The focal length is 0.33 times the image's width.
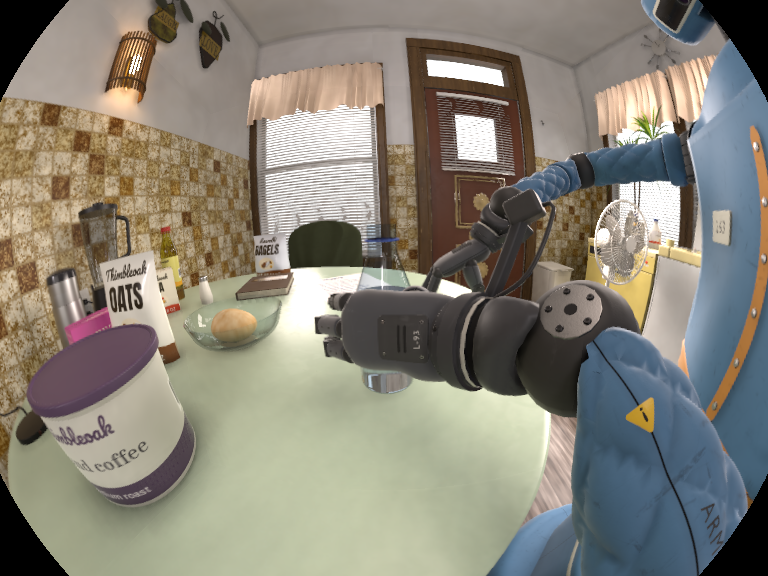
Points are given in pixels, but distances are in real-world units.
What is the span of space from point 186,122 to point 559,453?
8.039 ft

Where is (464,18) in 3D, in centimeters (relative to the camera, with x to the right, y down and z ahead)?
(66.4, -222.2, 119.9)

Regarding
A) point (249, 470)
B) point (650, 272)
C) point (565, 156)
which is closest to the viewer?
point (249, 470)

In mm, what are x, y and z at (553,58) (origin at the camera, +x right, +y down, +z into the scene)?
(1729, -2341, 1447)

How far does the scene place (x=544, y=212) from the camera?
14.0 centimetres

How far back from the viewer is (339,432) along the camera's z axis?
23.5 cm

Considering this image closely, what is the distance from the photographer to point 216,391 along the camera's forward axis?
0.935 feet

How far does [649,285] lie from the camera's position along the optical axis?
2.918ft

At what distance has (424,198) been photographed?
1850 mm

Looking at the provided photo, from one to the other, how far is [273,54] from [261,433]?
2.637 m

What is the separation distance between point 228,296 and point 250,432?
631mm

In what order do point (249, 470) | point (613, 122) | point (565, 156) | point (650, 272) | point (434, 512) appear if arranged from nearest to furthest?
point (434, 512), point (249, 470), point (650, 272), point (613, 122), point (565, 156)

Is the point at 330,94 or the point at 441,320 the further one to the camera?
the point at 330,94

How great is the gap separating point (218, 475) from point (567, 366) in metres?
0.283

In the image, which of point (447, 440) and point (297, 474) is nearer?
point (297, 474)

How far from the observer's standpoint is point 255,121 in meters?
1.602

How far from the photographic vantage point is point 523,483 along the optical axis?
0.152m

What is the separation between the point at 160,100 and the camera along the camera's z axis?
638 millimetres

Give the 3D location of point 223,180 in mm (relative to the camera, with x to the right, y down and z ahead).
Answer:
(-1055, -707, 1360)

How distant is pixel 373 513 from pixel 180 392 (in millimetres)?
313

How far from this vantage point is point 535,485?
146 mm

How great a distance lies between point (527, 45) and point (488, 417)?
2.973m

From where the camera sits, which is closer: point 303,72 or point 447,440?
point 447,440
